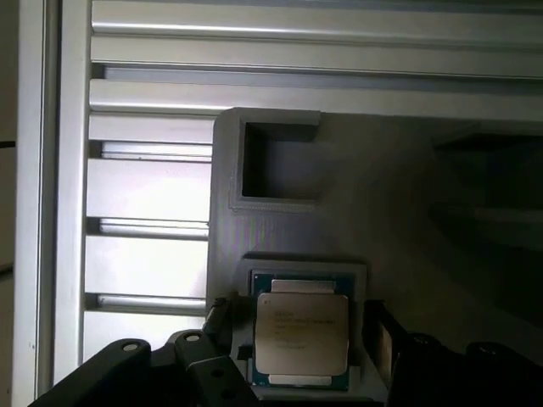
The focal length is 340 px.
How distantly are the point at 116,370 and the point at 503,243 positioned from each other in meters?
0.163

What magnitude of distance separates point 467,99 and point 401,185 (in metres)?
0.055

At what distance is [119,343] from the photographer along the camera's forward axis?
9.7cm

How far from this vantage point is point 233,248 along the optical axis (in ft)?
0.532

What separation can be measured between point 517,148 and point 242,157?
118 mm

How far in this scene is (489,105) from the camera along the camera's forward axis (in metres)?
0.165

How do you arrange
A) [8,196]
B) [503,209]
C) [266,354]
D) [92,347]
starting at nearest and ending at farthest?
[503,209] → [266,354] → [92,347] → [8,196]

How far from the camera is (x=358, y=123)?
6.39 inches

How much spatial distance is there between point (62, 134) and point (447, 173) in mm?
193

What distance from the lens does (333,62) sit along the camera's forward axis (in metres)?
0.166

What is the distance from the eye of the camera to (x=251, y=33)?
0.547ft

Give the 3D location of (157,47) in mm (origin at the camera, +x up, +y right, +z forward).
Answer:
(80, -58, 167)

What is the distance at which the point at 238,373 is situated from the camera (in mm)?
83

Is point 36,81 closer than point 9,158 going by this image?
Yes

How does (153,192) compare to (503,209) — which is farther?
(153,192)

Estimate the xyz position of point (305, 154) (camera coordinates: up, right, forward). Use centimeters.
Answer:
(2.6, 1.6, 16.2)

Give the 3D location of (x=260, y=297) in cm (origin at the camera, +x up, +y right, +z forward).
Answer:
(-4.0, -0.5, 15.1)

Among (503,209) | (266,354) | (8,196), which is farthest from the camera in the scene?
(8,196)

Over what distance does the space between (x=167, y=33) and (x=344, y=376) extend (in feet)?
0.617

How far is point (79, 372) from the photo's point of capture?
8.4 centimetres

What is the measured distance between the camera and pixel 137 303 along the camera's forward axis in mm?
175

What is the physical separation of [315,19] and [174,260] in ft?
0.462

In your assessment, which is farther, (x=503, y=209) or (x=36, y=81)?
(x=36, y=81)
